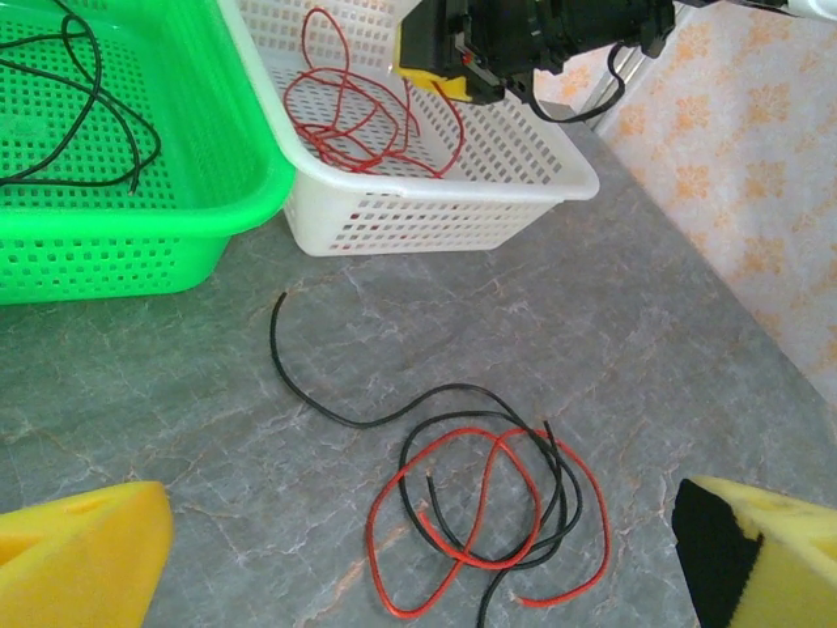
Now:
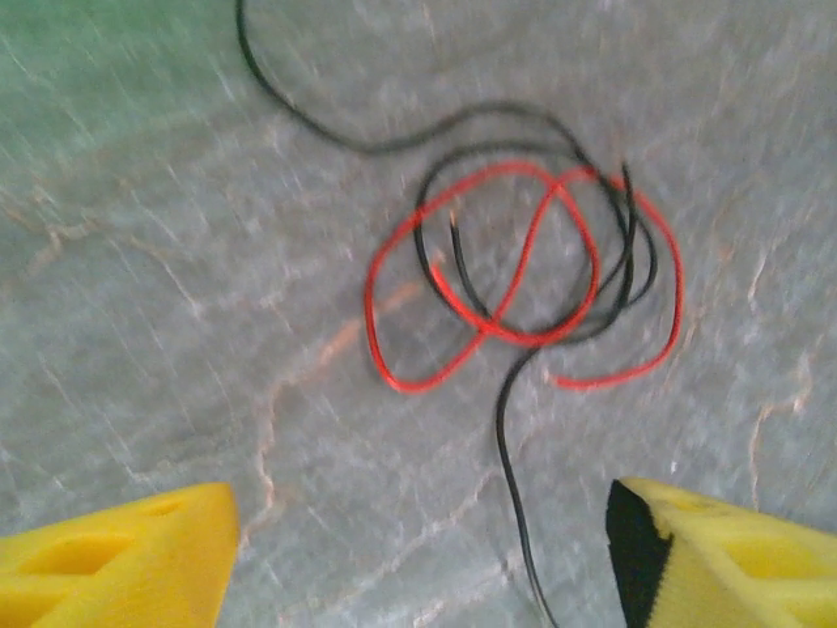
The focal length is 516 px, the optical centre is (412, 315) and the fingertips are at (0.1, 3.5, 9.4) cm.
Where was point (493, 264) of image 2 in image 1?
[460, 506]
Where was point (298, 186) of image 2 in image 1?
[315, 457]
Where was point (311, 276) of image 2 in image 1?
[326, 526]
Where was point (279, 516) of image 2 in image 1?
out of view
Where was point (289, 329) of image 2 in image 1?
[311, 571]
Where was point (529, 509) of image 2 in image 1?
out of view
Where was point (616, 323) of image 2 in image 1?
[561, 547]
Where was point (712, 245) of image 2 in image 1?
[622, 476]
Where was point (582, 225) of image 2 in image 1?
[523, 469]
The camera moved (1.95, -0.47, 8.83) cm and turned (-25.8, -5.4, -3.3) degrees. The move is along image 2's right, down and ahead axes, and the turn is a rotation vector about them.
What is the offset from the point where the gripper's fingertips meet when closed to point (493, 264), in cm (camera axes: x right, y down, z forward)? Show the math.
Same point in image 1: (460, 506)
Lens distortion: small
Corrected for the turn = (460, 506) rotated by (25.8, 5.4, 3.3) degrees = (502, 270)
Parallax in x = 502 - 493 = 9 px, too small to triangulate
Depth ~ 23.7 cm
Right of the camera = (x - centre x) * depth / focal length = (493 - 412) * 23.7 / 516 = 3.7 cm
Down from the camera = (y - centre y) * depth / focal length = (264 - 315) * 23.7 / 516 = -2.3 cm
From the fingertips = (right, down, depth) - fingertips = (3.7, -2.3, 23.7) - (0.1, 3.5, 9.4) = (3.6, -5.8, 14.3) cm
Between the fingers? no
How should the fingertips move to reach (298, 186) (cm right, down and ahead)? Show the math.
Same point in image 1: (315, 457)
Lens distortion: small
Corrected for the turn = (315, 457) rotated by (25.8, 5.4, 3.3) degrees = (366, 216)
Parallax in x = 366 - 298 = 68 px
Pixels from centre = 366 - 412 = -46 px
Depth = (focal length * move right - pixels from centre * move ahead) / parallax = (516 * 1.95 - (-46) * 8.83) / 68 = (1006.2 - (-406.18)) / 68 = 1412.38 / 68 = 20.8 cm
Right of the camera = (x - centre x) * depth / focal length = (298 - 412) * 20.8 / 516 = -4.6 cm
Down from the camera = (y - centre y) * depth / focal length = (186 - 315) * 20.8 / 516 = -5.2 cm
From the fingertips = (right, down, depth) - fingertips = (-4.6, -5.2, 20.8) - (0.1, 3.5, 9.4) = (-4.7, -8.7, 11.4) cm
Between the fingers? no
